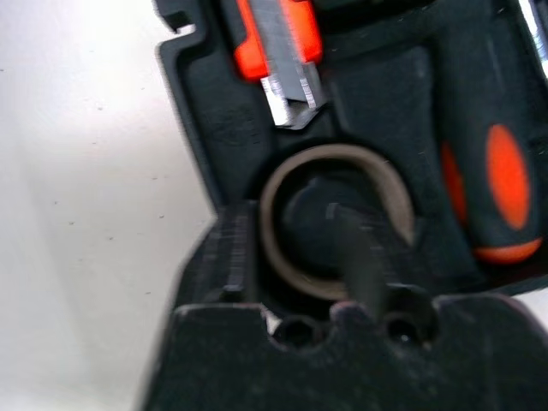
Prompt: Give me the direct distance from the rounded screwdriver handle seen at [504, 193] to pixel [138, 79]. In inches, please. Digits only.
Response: 5.3

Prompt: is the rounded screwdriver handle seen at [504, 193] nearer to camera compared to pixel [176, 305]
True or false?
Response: false

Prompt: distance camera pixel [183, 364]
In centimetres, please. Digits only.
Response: 5.2

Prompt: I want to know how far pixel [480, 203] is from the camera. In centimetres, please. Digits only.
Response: 10.5

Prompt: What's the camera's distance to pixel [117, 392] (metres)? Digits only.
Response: 0.131

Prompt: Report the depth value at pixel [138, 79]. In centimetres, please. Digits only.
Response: 13.0

